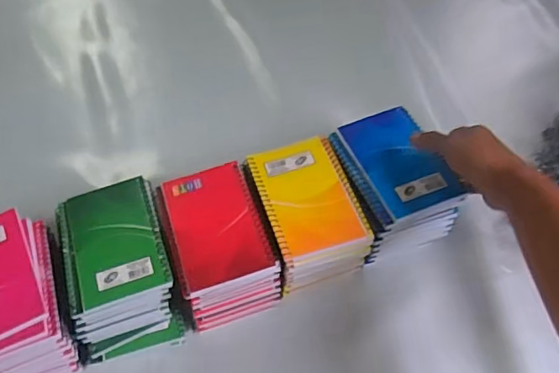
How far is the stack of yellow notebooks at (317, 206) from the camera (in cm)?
53.4
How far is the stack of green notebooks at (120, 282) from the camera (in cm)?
51.4
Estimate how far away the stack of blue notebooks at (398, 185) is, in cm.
55.5
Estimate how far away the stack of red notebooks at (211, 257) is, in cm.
52.0
